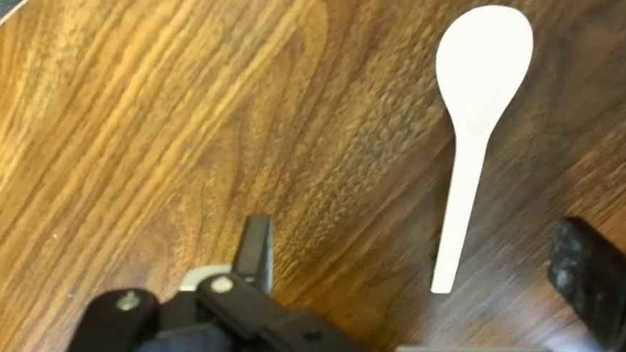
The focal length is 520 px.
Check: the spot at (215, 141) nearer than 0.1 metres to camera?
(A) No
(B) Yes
A
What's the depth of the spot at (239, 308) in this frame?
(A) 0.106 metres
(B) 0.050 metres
A
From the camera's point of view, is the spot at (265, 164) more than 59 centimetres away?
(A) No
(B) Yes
A
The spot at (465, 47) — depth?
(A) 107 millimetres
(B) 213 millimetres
B
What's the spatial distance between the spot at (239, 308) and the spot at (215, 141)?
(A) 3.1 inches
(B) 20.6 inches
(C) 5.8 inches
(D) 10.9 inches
C
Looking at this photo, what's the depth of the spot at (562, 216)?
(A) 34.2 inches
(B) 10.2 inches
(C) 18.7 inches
B
